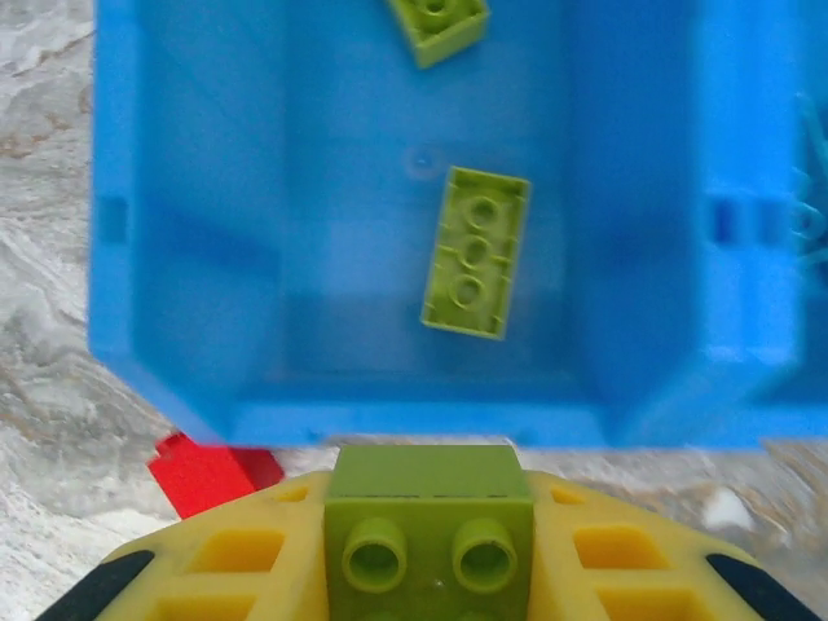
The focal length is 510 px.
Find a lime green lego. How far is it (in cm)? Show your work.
Location: (430, 523)
Endpoints: (325, 533), (532, 533)
Apparent span = 532 − 325 = 207 px
Actual span ≈ 2.8 cm
Distance from the camera = focal length × actual span ÷ apparent span = 510 × 2.8 ÷ 207 = 6.9 cm
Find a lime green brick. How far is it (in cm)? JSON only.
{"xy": [437, 26], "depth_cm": 21.0}
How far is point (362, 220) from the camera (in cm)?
22.4
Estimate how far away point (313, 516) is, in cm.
7.1
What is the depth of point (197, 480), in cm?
19.6
